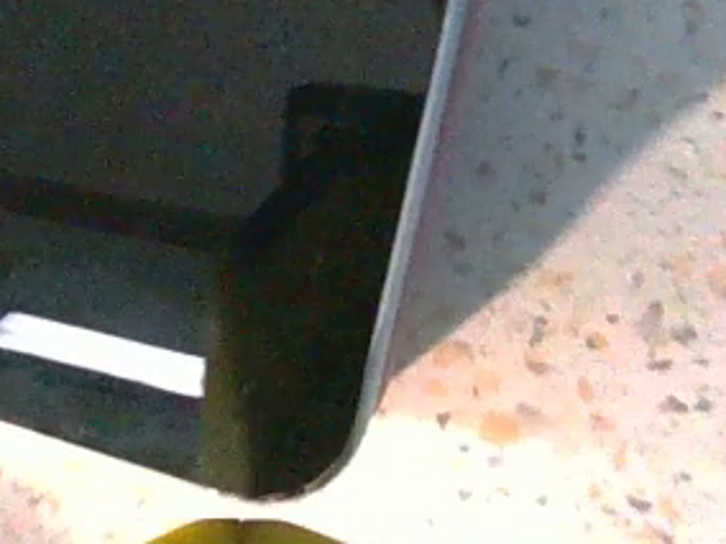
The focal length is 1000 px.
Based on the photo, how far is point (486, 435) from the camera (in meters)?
0.112

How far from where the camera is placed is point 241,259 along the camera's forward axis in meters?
0.093

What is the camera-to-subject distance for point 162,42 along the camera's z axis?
0.285ft

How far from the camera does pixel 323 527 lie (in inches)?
4.64

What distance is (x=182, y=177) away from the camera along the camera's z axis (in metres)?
0.091

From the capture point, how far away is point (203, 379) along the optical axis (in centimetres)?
9.7

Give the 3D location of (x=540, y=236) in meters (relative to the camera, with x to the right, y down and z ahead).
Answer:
(0.017, -0.004, 0.104)

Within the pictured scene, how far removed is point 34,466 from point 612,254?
0.071 metres

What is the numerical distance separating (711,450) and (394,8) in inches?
2.30

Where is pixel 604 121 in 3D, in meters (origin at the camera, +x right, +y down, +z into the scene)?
(0.023, -0.015, 0.099)

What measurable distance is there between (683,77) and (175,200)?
49 millimetres

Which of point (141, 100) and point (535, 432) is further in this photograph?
point (535, 432)

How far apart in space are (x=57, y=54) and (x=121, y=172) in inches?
0.49

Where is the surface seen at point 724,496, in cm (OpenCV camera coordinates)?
(3.7, 2.3, 11.2)

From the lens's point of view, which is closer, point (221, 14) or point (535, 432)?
point (221, 14)

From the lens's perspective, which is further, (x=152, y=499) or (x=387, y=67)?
(x=152, y=499)

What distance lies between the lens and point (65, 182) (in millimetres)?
93

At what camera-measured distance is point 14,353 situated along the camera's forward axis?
3.94 inches

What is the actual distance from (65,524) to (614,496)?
2.53 inches

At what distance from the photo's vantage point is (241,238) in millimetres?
92
